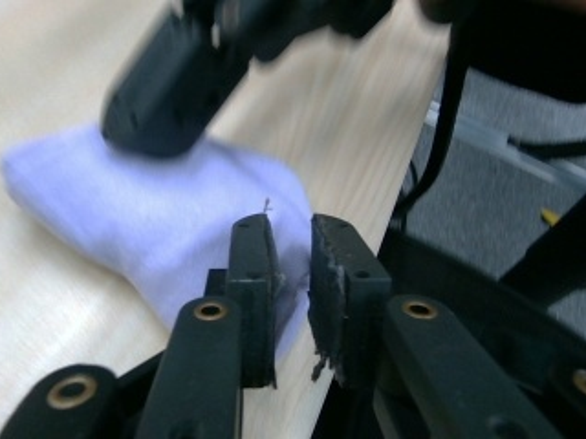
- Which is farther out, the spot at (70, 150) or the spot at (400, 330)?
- the spot at (70, 150)
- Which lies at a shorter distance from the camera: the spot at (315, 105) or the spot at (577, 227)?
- the spot at (315, 105)
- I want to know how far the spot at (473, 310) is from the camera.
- 14.8 in
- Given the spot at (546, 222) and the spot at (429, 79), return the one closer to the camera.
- the spot at (429, 79)
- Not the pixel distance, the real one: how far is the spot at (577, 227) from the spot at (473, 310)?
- 4.5 in
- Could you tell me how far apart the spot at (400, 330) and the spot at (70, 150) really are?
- 3.9 in
